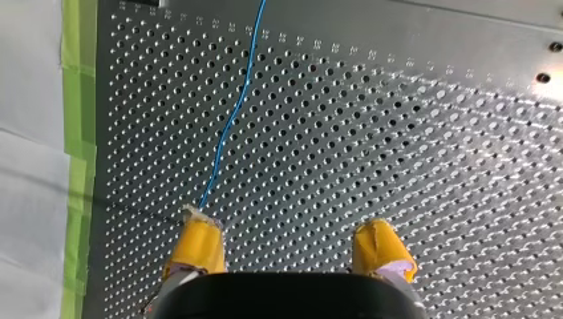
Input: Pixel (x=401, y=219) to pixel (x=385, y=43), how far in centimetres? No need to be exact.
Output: Around 20 cm.
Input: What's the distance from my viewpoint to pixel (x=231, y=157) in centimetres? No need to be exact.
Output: 50 cm.
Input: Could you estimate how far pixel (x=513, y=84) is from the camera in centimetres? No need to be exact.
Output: The depth is 40 cm.
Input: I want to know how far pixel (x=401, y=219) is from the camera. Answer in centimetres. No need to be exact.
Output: Roughly 47 cm.
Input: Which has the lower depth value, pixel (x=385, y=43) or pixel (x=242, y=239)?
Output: That's pixel (x=385, y=43).
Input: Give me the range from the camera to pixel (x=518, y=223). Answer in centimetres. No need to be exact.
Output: I'd estimate 45 cm.
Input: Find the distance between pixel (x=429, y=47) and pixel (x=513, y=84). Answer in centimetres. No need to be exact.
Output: It's about 9 cm.
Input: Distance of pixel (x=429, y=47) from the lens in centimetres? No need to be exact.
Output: 41 cm, roughly.
